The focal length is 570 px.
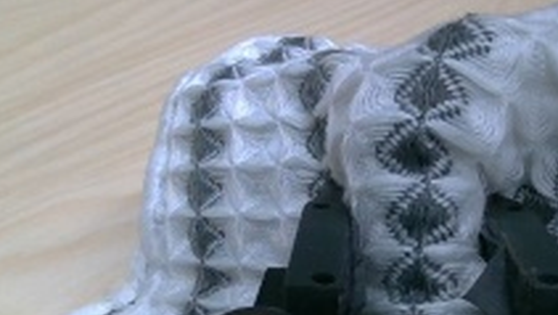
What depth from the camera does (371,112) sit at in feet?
0.30

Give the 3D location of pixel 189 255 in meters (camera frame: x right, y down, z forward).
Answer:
(-0.019, 0.021, 0.124)

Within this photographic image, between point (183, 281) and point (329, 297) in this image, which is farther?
point (183, 281)

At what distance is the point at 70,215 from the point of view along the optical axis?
0.20 m

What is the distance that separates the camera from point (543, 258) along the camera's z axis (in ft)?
0.24

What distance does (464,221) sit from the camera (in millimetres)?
85

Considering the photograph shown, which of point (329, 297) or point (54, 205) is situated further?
point (54, 205)

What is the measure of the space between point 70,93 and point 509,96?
0.20 metres

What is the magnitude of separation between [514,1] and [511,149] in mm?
295

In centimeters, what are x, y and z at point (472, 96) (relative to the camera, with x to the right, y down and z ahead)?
(3.0, -1.0, 8.7)

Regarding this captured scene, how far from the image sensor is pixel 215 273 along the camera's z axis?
0.12 meters

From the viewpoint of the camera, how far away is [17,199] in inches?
8.12

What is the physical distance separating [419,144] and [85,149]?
6.53 inches

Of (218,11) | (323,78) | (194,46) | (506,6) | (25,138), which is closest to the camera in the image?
(323,78)

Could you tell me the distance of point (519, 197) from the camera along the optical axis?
9.2cm

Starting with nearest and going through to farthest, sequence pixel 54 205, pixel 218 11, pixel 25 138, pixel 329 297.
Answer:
pixel 329 297 < pixel 54 205 < pixel 25 138 < pixel 218 11

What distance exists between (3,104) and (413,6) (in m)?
0.21

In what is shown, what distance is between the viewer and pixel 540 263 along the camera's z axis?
0.07 m

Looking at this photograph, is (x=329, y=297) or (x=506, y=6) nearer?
(x=329, y=297)

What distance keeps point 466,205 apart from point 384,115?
1.9 centimetres

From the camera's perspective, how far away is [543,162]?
0.296 ft

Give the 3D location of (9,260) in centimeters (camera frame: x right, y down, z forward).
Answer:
(-8.2, 3.3, 18.8)

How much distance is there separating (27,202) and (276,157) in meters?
0.12
